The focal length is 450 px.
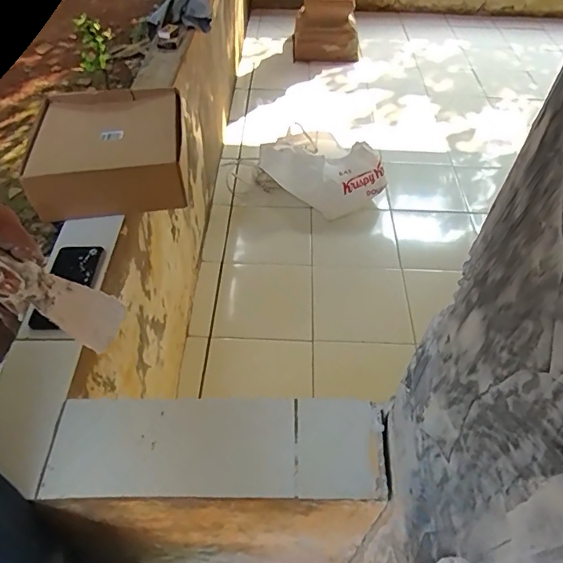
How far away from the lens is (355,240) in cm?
164.6

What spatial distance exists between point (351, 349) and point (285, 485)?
0.82 metres

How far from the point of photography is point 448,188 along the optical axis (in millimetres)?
2450

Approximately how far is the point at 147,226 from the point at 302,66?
204.4 centimetres

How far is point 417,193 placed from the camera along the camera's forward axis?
2514mm

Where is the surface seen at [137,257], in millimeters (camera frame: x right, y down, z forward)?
(-273, -46, 865)

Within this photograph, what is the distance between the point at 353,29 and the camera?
8.421 ft

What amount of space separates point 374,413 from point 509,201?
13.89 inches

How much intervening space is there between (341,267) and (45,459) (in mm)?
1159

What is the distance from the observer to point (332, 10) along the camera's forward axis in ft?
8.05

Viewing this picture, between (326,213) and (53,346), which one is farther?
(326,213)

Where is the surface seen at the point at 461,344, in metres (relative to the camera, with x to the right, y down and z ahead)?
(0.142, 0.049, 0.358)

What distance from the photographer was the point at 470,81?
2.49m

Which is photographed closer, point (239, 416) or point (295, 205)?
point (239, 416)

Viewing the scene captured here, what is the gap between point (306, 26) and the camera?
97.88 inches

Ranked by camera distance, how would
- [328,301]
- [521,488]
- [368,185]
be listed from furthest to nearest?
[368,185], [328,301], [521,488]

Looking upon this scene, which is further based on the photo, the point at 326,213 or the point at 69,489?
the point at 326,213

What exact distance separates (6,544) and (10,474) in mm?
80

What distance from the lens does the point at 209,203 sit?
171.4cm

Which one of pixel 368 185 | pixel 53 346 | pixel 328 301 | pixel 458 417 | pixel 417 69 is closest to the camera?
pixel 458 417

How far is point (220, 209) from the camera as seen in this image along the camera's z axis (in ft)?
5.65

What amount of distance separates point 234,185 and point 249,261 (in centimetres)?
31.3

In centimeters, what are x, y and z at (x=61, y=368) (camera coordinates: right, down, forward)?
(-30.1, 11.9, 62.1)
